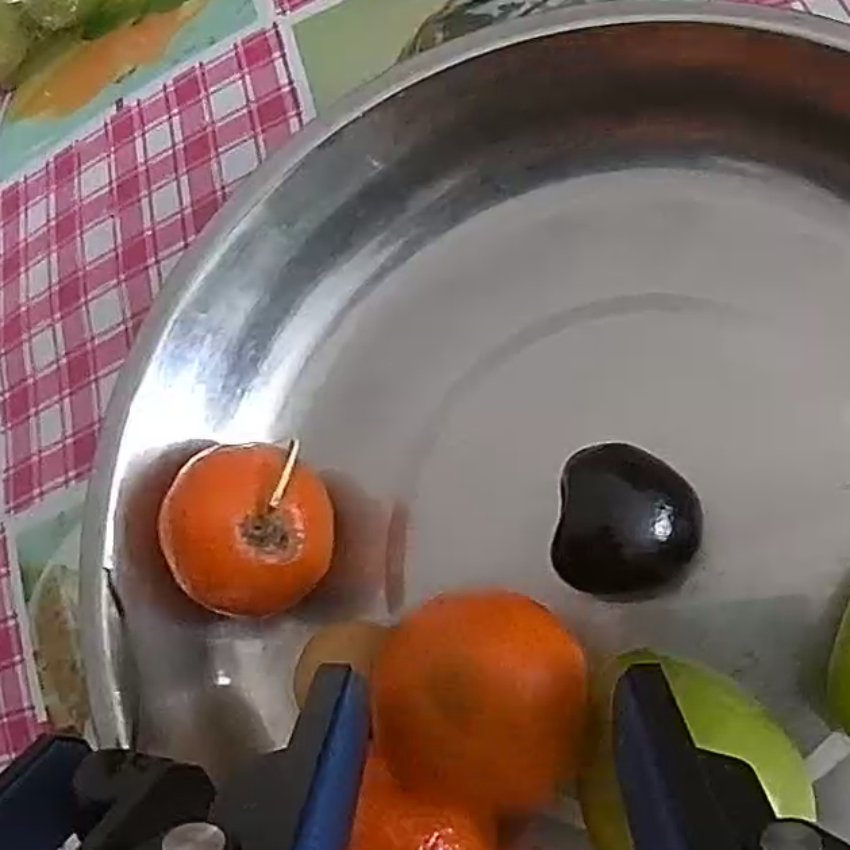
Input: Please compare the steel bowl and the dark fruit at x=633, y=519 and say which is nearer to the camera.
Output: The dark fruit.
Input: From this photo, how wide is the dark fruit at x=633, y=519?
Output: Roughly 26 millimetres.
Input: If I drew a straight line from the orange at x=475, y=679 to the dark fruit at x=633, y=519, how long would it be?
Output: Roughly 45 millimetres.
